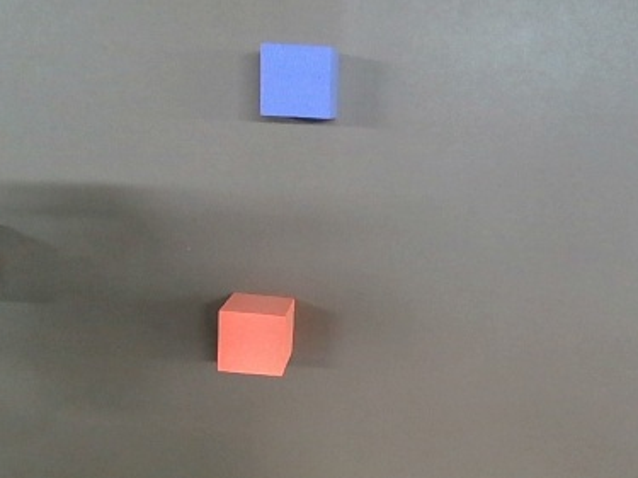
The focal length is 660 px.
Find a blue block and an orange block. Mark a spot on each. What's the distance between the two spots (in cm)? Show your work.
Blue block: pixel (300, 75), depth ≈ 56.1 cm
Orange block: pixel (256, 322), depth ≈ 61.2 cm
Offset across the image ≈ 22.1 cm
Depth offset = 61.2 - 56.1 = 5.1 cm
Straight-line distance = √(offset across the image² + depth offset²) = √(22.1² + 5.1²) = 22.7 cm
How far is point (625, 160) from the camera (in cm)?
63.2
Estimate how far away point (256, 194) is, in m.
0.642
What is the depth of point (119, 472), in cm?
71.6
